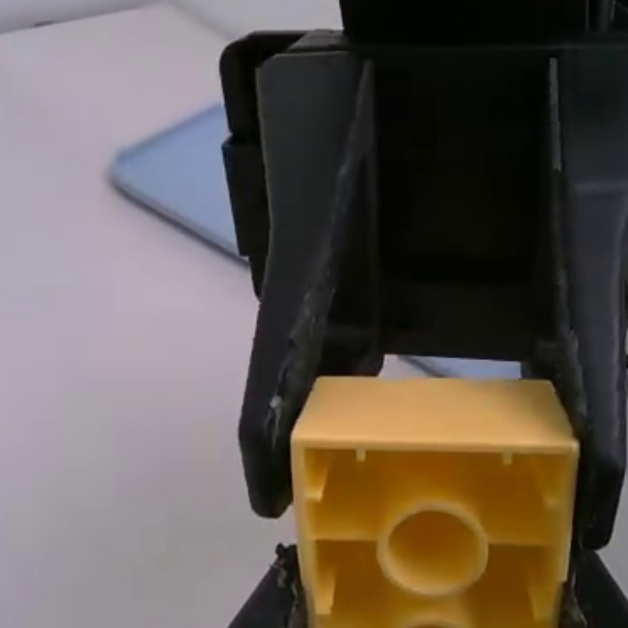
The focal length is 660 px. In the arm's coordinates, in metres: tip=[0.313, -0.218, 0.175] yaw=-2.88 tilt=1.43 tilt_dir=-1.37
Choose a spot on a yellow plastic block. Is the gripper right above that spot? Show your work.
Yellow plastic block: at (434, 485)
Going straight down, the gripper lands at: (401, 583)
Error right in the picture ≈ -0.008 m, after correcting for the viewing angle (in raw pixels, the point is right of the landing spot)
Error up in the picture ≈ -0.008 m, after correcting for the viewing angle (in raw pixels, the point is above the landing spot)
Picture right, in the arm's axes = (cos(yaw), sin(yaw)) = (cos(-2.88), sin(-2.88)) = (-0.966, -0.259)
Picture up, in the arm's axes = (-sin(yaw), cos(yaw)) = (0.259, -0.966)
Move = error right · picture right + error up · picture up = -0.008 · (-0.966, -0.259) + (-0.008) · (0.259, -0.966) = (0.006, 0.010) m
New position = tip + move = (0.313, -0.218) + (0.006, 0.010) = (0.319, -0.208) m
Distance to move = √(0.006² + 0.010²) = 0.012 m
Lined up (within 0.02 m)? 0.012 < 0.02, so yes
